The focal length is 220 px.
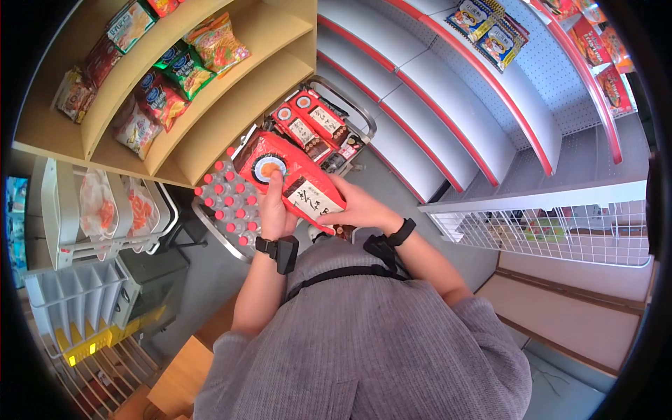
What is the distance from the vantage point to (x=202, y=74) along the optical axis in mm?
512

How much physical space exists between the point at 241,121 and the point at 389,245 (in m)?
0.881

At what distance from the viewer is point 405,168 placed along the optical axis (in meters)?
1.413

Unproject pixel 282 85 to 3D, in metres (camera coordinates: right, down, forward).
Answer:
(-0.249, -0.573, 0.887)

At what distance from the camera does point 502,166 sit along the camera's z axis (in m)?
0.833

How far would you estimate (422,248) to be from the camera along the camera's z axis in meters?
0.378

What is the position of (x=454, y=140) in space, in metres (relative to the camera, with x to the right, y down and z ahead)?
(0.696, -0.387, 1.079)

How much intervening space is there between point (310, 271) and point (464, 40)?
81.3 centimetres

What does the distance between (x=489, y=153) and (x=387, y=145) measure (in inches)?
27.80

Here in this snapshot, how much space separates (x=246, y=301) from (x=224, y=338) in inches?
3.52

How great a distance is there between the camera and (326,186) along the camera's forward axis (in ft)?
1.273

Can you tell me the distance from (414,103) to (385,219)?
3.203ft

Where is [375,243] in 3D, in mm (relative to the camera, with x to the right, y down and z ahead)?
(82, 76, 428)

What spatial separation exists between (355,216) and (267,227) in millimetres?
168

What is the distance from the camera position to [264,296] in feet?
1.191

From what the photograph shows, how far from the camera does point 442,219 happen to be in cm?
137.5

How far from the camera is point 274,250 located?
375 millimetres

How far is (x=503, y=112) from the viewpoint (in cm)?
74.6
